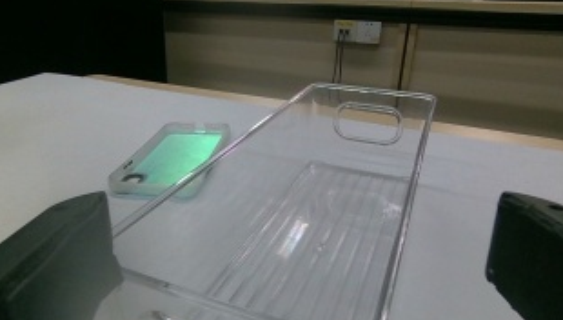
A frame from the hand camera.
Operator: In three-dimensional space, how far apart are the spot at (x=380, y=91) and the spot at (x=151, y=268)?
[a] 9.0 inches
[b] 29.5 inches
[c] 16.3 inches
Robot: [a] 9.0 inches
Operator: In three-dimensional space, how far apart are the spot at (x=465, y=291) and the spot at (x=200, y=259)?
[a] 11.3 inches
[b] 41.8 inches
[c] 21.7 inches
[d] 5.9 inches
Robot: [d] 5.9 inches
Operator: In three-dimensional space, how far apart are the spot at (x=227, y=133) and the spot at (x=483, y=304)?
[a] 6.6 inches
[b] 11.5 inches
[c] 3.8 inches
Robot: [b] 11.5 inches
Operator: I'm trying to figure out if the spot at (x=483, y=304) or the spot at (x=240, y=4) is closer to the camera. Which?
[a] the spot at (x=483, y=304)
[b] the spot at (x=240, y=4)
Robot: [a] the spot at (x=483, y=304)
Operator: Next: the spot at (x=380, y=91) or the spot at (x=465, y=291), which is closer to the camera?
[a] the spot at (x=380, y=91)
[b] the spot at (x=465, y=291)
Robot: [b] the spot at (x=465, y=291)
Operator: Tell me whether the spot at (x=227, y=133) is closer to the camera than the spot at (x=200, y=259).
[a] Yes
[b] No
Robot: [b] No
